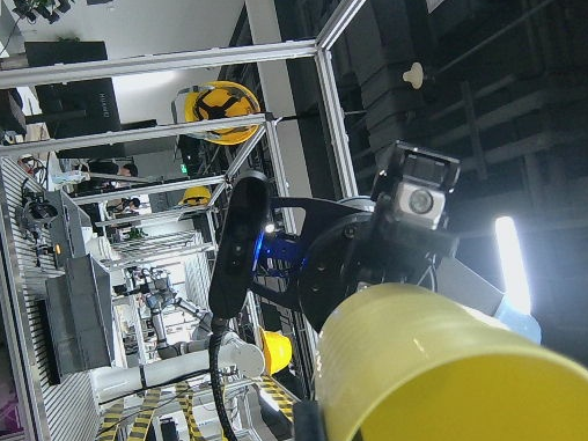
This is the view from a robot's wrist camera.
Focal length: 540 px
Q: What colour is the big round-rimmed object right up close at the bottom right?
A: yellow
Q: If you measured from the camera, would pixel x=478, y=283 or the cup seen at x=464, y=403 be closer?
A: the cup seen at x=464, y=403
Q: Let me know the depth of pixel x=524, y=370. A rough figure will do.
A: 17 centimeters
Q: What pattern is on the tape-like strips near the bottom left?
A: diagonal black and yellow stripes
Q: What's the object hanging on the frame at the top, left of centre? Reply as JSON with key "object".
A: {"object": "hard hat"}
Q: What depth would a depth sensor at the camera report for pixel x=272, y=235? A rough figure will do.
A: 32 centimeters
Q: Is pixel x=347, y=241 at a shallower depth than pixel x=337, y=21? True or false?
A: true
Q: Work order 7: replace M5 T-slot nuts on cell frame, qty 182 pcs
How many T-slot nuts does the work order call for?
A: 182 pcs
